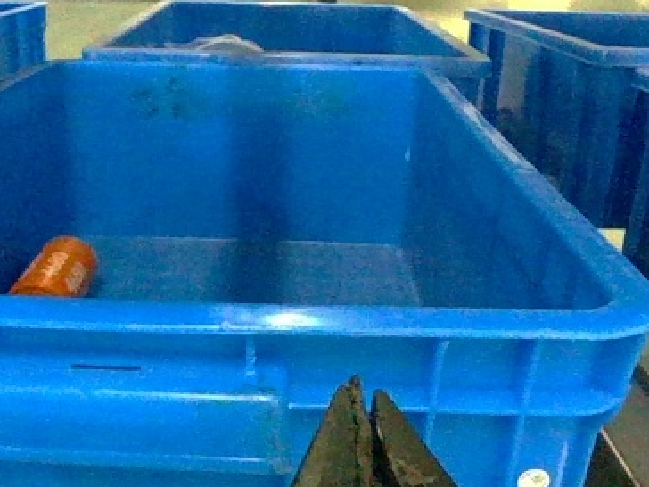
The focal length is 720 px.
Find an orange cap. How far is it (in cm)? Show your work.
Pixel: (57, 264)
Edge pixels: (28, 265), (96, 267)
Size in the image = √((96 - 28)² + (267 - 265)²) = 68 px
Actual size ≈ 5.0 cm
Distance from the camera = focal length · actual size / size in the image = 720 · 5.0 / 68 = 52.9 cm
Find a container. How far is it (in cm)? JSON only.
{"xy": [229, 320], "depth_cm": 19.2}
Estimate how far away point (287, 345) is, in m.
0.201
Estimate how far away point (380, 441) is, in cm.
8.6
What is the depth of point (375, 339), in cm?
20.0
